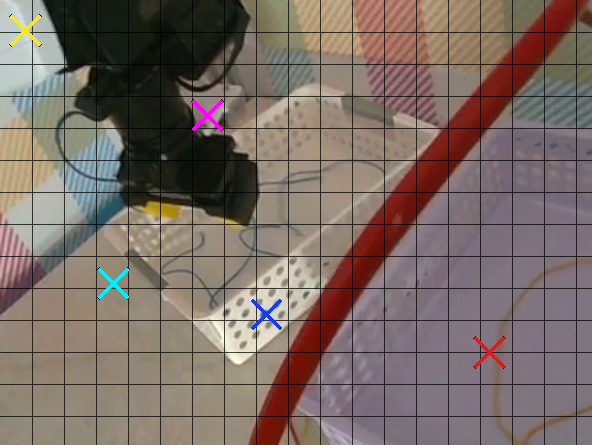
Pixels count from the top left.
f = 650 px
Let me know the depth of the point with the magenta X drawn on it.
Approximately 56.2 cm.
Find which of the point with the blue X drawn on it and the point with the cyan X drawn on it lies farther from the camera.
The point with the cyan X drawn on it.
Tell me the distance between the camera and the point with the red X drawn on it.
Approximately 52.4 cm.
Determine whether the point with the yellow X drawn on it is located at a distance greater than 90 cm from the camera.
Nope.
